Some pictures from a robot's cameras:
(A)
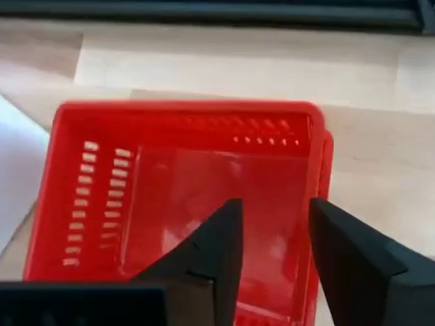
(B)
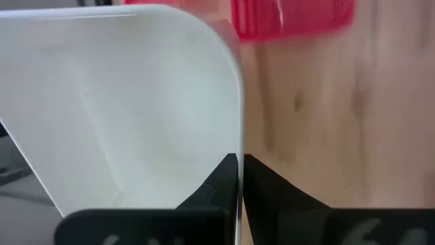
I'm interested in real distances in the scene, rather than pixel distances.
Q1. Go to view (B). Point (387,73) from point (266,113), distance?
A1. I'd say 14 cm.

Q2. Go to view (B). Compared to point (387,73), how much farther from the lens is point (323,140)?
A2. Roughly 4 cm farther from the camera.

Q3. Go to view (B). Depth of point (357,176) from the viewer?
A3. Point (357,176) sits about 27 cm away.

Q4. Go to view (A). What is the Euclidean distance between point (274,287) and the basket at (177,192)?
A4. Roughly 9 cm.

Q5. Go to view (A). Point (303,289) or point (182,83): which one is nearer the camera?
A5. Going with point (303,289).

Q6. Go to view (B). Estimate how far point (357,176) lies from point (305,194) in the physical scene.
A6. ~26 cm

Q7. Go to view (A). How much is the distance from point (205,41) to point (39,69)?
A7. roughly 15 cm

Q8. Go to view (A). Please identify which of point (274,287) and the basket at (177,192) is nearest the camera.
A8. Point (274,287) is the nearer one.

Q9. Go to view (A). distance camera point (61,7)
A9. It's about 28 cm away.

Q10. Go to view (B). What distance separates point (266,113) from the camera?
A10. It's about 30 cm away.

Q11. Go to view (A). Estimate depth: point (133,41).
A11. The depth is 27 cm.

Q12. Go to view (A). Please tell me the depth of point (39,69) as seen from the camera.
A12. It's roughly 29 cm from the lens.

